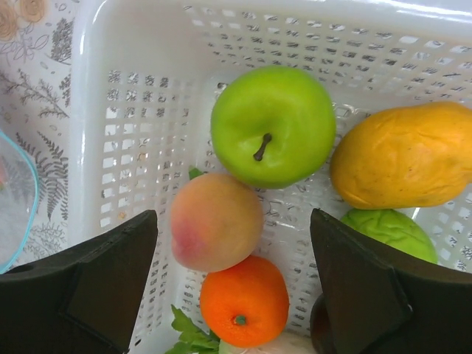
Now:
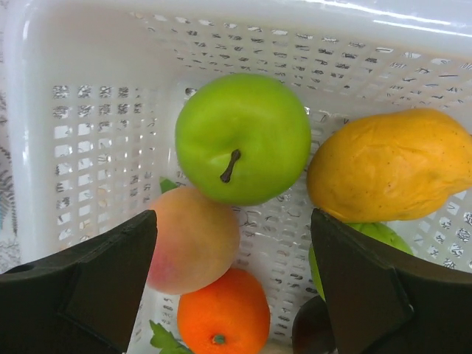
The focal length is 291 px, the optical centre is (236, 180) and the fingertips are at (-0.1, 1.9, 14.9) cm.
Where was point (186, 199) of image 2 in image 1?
[215, 182]
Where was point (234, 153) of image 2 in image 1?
[266, 136]
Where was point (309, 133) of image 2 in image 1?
[334, 122]
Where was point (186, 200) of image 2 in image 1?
[215, 183]
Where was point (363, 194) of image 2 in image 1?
[385, 178]
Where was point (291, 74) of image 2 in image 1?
[319, 68]
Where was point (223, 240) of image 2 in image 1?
[250, 221]
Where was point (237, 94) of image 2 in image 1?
[270, 82]
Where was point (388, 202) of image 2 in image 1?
[408, 186]
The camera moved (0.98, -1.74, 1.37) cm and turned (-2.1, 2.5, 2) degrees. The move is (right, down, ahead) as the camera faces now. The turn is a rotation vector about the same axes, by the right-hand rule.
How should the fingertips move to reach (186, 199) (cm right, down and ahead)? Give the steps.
Match in image 1: (215, 182)
Lens distortion: small
Without the rotation = (215, 182) rotated by (2.1, -2.5, -2) degrees = (202, 172)
Disparity in y = 172 - 199 = -27 px
Pixels from centre = 172 - 180 = -8 px
Depth = (focal length · move down - pixels from centre · move ahead) / disparity = (291 · (-1.74) - (-8) · 1.37) / (-27) = (-506.34 - (-10.96)) / (-27) = -495.38 / (-27) = 18.3 cm
Right of the camera = (x - centre x) · depth / focal length = (186 - 236) · 18.3 / 291 = -3.1 cm
Down from the camera = (y - centre y) · depth / focal length = (199 - 180) · 18.3 / 291 = 1.2 cm
Offset = (right, down, depth) - fingertips = (-3.1, 1.2, 18.3) - (-0.1, 1.9, 14.9) = (-3.0, -0.7, 3.4) cm
If I closed now, would that point be between the fingertips? no
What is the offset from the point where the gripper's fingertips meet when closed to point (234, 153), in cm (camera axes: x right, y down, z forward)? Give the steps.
Match in image 1: (266, 136)
Lens distortion: small
Without the rotation = (266, 136) rotated by (2.1, -2.5, -2) degrees = (252, 124)
Disparity in y = 124 - 153 = -29 px
Pixels from centre = 124 - 180 = -56 px
Depth = (focal length · move down - pixels from centre · move ahead) / disparity = (291 · (-1.74) - (-56) · 1.37) / (-29) = (-506.34 - (-76.72)) / (-29) = -429.62 / (-29) = 14.8 cm
Right of the camera = (x - centre x) · depth / focal length = (234 - 236) · 14.8 / 291 = -0.1 cm
Down from the camera = (y - centre y) · depth / focal length = (153 - 180) · 14.8 / 291 = -1.4 cm
Offset = (right, down, depth) - fingertips = (-0.1, -1.4, 14.8) - (-0.1, 1.9, 14.9) = (0.0, -3.3, -0.1) cm
If I closed now, would that point be between the fingertips? no
